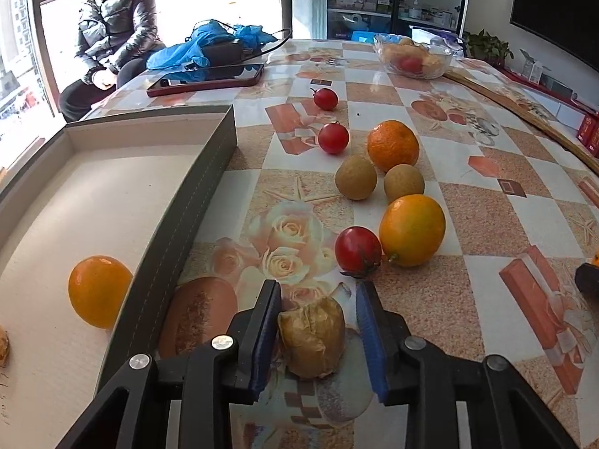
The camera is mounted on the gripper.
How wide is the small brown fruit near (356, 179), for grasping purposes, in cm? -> The estimated width of the small brown fruit near (356, 179) is 2.5cm.
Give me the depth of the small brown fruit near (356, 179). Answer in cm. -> From where the picture was taken, the small brown fruit near (356, 179) is about 16.2cm away.
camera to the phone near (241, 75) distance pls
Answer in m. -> Seen from the camera, the phone near (241, 75) lies at a depth of 0.319m.
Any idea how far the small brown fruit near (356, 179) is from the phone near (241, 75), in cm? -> distance from the small brown fruit near (356, 179) to the phone near (241, 75) is roughly 25.6cm
